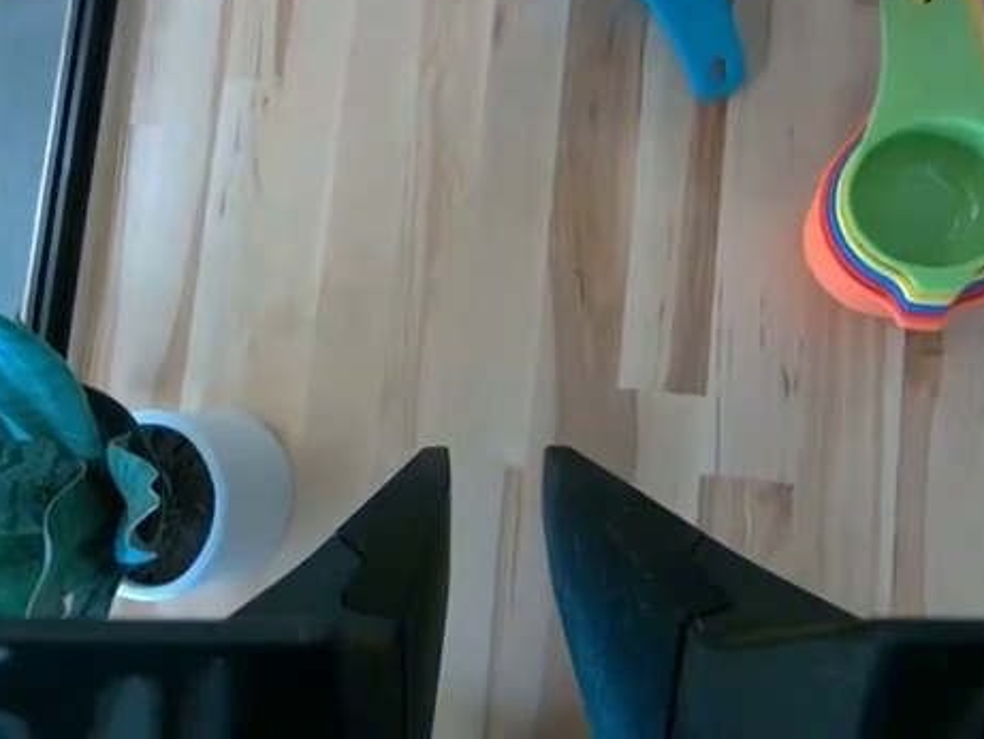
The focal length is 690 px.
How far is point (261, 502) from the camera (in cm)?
37.7
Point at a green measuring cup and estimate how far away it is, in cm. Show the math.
Pixel: (950, 186)
Endpoints: (881, 34), (977, 272)
Size in pixels = sqrt((977 - 881)^2 + (272 - 34)^2) = 257 px
Actual size: about 10.8 cm
Distance from the camera = focal length * actual size / size in pixels = 690 * 10.8 / 257 = 29.0 cm
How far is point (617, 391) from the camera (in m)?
0.365
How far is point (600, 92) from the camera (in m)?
0.383
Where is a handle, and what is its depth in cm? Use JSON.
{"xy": [707, 54], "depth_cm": 35.4}
